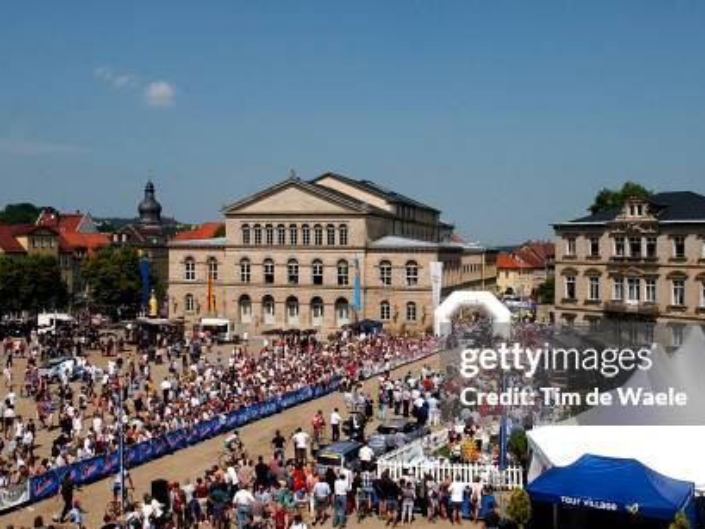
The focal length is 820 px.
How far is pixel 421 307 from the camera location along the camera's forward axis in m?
61.5

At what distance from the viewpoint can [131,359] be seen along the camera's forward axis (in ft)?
149

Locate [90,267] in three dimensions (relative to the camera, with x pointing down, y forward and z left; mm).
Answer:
(327, 76836, 24490)

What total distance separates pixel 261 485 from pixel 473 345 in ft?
61.8

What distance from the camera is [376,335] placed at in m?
54.1

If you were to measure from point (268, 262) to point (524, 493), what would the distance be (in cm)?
5137

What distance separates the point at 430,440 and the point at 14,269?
54.4 meters

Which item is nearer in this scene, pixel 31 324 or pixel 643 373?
pixel 643 373

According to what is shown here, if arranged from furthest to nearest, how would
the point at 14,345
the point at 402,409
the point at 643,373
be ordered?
the point at 14,345, the point at 402,409, the point at 643,373

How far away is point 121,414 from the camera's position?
68.5 feet

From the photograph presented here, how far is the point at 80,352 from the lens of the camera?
46.8 metres

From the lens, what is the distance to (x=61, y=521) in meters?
17.8

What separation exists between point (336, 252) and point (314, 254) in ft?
6.15

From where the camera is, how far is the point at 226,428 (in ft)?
92.8

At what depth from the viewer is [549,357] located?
24759mm

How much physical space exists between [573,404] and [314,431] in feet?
28.4

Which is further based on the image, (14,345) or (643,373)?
(14,345)

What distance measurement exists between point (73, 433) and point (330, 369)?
14415mm

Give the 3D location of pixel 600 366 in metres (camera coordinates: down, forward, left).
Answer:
(2.77, 22.50, -6.75)

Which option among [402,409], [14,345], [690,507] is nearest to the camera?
[690,507]

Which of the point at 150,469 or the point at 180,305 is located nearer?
the point at 150,469

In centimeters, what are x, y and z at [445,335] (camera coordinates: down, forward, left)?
(374, 4369, -492)

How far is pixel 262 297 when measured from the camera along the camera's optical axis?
66.6m
